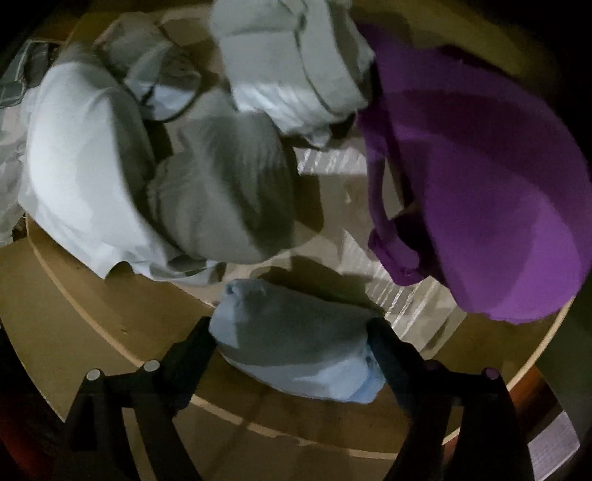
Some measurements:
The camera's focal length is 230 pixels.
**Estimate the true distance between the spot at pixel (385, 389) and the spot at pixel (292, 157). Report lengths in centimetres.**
16.9

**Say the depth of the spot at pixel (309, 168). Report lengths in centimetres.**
11.1

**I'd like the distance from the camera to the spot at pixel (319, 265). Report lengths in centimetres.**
12.7

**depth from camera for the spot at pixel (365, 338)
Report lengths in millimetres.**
105

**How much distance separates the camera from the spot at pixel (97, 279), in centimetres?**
11.5

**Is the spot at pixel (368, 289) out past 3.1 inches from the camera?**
Yep

